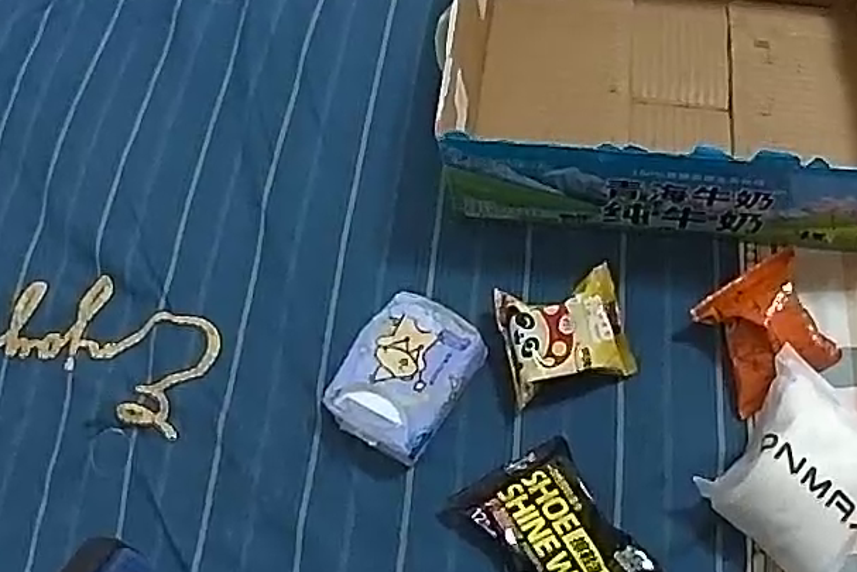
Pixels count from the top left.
If sunlight bounced off a mirror at the pale blue tissue pack and landed on the orange packet at pixel (761, 325), which way in the frame would the reflected light travel, left or right?
Answer: right
If the pale blue tissue pack should be pushed toward the white pouch, do the fingers go on its right or left side in the camera image?
Answer: left
Suppose the yellow snack bag at pixel (564, 332) and a cup placed at the exact middle of the image trade positions. Which way does the cup travel, right or left?
Answer: right
